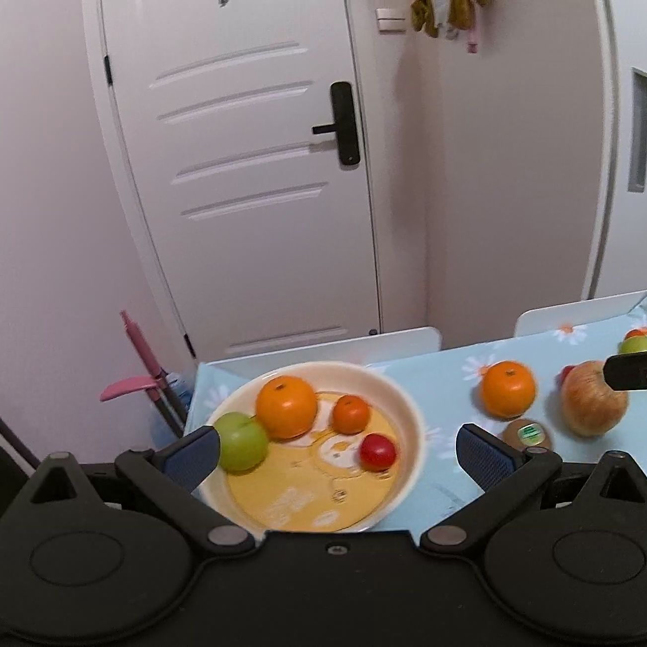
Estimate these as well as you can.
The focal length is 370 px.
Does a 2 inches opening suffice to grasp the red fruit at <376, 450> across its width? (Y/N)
Y
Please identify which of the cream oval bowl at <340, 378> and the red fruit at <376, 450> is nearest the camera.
the red fruit
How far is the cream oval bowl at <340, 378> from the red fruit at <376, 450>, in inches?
around 4 inches
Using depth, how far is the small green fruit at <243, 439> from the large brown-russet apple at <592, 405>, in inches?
around 12 inches
